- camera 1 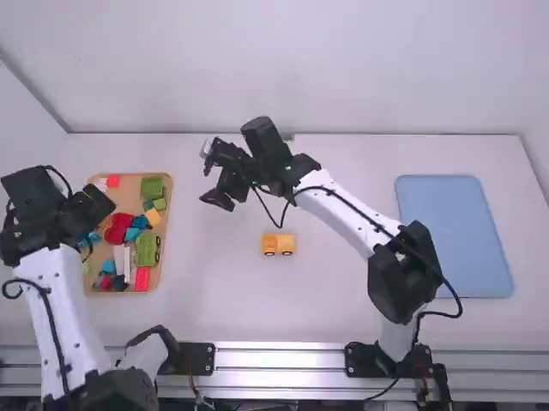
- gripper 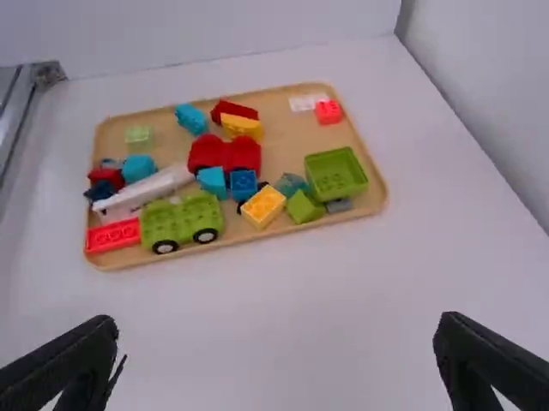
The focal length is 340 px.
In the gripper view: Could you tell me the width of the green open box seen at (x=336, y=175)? Approximately 0.069 m
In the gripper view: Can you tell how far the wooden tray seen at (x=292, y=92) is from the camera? Approximately 0.557 m
